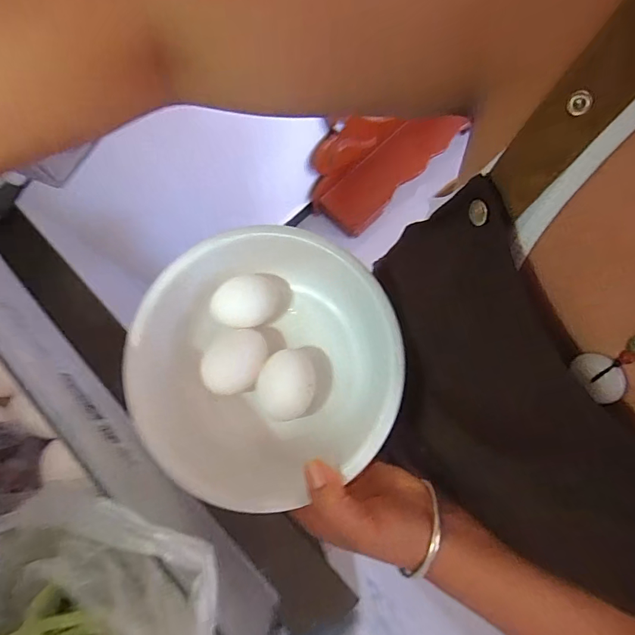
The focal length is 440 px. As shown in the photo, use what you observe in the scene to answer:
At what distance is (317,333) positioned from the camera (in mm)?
362

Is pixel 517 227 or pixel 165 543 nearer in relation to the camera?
pixel 165 543

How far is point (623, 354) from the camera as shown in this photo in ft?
0.657

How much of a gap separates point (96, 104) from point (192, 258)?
11.3 cm

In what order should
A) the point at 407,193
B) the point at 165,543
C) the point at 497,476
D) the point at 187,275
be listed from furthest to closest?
the point at 407,193 → the point at 187,275 → the point at 497,476 → the point at 165,543

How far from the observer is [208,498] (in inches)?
11.36

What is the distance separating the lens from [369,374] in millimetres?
345

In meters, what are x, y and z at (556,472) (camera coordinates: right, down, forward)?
(0.141, 0.092, 0.259)

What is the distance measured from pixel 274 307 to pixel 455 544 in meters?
0.215

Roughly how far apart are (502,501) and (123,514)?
23.8 cm

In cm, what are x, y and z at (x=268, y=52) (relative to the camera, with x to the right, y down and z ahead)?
(-2.7, -14.4, 23.8)

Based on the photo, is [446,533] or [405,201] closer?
[446,533]

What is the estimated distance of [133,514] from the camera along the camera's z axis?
0.205m

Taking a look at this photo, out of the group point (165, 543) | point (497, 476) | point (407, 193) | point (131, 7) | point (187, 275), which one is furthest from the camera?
point (407, 193)

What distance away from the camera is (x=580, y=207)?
207 mm

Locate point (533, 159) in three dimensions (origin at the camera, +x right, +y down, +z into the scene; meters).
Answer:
(0.107, -0.078, 0.216)

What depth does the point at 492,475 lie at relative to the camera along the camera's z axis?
0.297 m

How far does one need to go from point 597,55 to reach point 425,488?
27.7 cm

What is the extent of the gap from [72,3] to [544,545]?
0.410 metres

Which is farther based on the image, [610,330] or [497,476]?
[497,476]

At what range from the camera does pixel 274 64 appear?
0.794 feet

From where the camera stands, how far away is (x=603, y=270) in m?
0.202

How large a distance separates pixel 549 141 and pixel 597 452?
0.539ft
